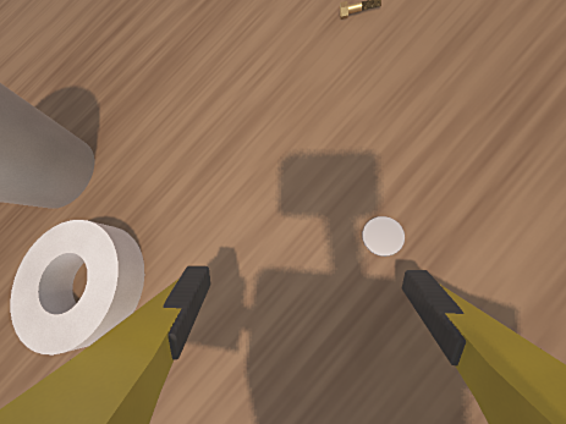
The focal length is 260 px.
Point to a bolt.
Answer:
[357, 6]

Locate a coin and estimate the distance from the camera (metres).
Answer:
[383,236], 0.126 metres

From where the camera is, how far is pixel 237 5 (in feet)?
0.62

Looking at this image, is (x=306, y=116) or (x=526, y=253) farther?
(x=306, y=116)

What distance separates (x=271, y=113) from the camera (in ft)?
0.52

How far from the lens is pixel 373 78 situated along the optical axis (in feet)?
0.49

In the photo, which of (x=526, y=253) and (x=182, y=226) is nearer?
(x=526, y=253)

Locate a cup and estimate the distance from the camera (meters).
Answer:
(21, 149), 0.134 meters

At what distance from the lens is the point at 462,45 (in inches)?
5.68

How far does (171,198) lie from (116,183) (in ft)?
0.15

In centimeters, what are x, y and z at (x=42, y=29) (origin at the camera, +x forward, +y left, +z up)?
(23.7, 22.5, 17.0)

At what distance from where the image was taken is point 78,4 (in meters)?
0.23

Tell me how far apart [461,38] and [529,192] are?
0.09 metres

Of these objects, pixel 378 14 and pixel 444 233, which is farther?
pixel 378 14

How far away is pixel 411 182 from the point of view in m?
0.13

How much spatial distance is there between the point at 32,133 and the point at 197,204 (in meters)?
0.09

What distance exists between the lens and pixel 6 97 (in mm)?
130

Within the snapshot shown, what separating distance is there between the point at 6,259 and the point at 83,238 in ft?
0.28

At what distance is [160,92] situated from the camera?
185 mm

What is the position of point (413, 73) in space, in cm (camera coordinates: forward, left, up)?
(14.6, -7.4, 7.9)
